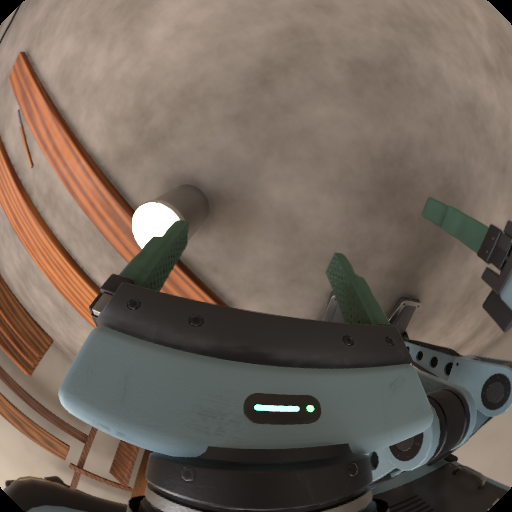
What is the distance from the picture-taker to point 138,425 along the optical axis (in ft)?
0.091

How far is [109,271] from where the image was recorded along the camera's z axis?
22.05 inches

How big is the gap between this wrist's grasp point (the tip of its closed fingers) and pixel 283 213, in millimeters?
281

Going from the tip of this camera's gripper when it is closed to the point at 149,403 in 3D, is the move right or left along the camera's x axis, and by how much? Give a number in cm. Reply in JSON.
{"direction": "left", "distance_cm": 2.7}

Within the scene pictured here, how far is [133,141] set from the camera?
0.353 m

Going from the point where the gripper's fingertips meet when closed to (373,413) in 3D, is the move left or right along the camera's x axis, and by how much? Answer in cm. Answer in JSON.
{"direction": "right", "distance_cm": 2.8}

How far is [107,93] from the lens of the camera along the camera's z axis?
286 mm

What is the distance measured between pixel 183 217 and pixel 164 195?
6.5 cm

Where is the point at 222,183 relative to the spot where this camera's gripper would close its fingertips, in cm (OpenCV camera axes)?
(-7.1, -13.9, 24.2)

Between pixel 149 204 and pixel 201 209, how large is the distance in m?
0.112

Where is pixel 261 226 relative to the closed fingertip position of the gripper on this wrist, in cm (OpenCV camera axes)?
(0.7, -5.6, 28.3)

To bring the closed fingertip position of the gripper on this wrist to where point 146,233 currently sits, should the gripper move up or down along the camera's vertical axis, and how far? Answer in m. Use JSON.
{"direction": "up", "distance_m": 0.032}

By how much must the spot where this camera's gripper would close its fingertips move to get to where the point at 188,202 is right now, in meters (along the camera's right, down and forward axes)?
(-0.122, -0.087, 0.189)

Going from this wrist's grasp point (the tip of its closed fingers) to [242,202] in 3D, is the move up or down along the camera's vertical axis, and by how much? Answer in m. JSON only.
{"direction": "up", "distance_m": 0.103}

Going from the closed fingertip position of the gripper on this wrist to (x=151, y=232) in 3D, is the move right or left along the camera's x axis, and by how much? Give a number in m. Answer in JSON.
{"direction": "left", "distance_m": 0.177}

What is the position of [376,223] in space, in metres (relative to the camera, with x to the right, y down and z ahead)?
(0.265, -0.072, 0.401)

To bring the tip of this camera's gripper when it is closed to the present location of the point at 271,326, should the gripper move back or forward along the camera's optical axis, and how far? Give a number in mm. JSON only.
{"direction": "back", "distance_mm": 90}

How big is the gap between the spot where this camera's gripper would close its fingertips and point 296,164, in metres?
0.277

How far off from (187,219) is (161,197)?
0.062m

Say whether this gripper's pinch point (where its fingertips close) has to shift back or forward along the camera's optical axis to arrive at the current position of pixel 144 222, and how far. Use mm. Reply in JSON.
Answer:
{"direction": "forward", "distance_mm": 151}
